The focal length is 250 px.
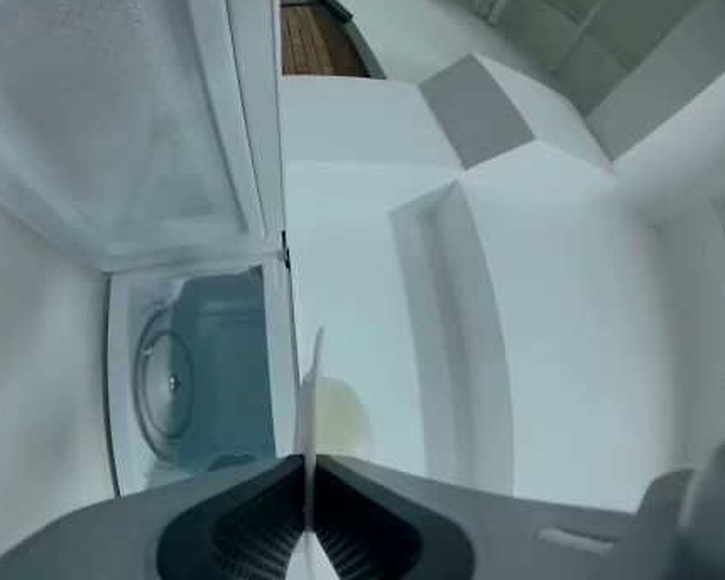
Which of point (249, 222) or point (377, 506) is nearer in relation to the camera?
point (377, 506)

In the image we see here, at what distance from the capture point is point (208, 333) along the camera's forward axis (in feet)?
1.586

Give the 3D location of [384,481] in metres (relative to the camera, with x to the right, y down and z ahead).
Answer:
(0.010, 0.065, 0.073)

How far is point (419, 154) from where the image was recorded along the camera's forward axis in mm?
659

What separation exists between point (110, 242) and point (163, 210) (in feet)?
0.273

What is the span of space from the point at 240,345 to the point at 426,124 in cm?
79.7

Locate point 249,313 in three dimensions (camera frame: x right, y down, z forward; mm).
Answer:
(-242, 47, 510)

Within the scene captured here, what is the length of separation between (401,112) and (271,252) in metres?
0.686

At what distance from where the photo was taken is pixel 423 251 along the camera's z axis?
2.607ft

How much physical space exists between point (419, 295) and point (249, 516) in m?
0.718

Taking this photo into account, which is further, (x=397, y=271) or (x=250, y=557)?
(x=397, y=271)

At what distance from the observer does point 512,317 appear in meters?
0.604

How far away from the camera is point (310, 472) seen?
3.35 inches

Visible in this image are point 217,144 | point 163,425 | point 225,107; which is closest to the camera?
point 225,107

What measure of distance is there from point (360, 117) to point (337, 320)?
55.9 cm

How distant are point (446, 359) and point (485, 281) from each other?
0.771 ft

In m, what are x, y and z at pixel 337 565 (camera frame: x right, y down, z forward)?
(-0.005, 0.111, 0.068)

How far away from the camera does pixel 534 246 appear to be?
709mm

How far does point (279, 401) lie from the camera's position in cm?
24.9

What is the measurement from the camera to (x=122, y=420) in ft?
0.631

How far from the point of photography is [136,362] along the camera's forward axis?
232 millimetres

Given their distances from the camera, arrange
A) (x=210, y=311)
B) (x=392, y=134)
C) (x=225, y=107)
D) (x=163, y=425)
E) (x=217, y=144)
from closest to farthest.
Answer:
(x=225, y=107) → (x=217, y=144) → (x=163, y=425) → (x=210, y=311) → (x=392, y=134)

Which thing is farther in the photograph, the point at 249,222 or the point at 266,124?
the point at 249,222
